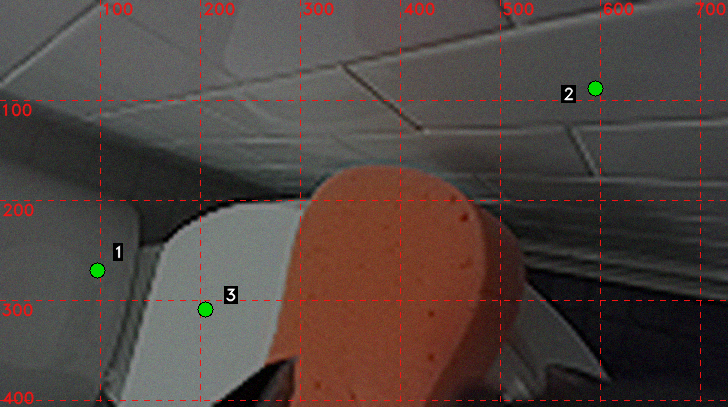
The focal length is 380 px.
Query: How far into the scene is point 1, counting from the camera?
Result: 47.6 centimetres.
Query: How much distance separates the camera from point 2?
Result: 14.3 centimetres.
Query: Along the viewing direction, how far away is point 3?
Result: 36.0 centimetres.
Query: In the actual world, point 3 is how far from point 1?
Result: 21.7 centimetres.
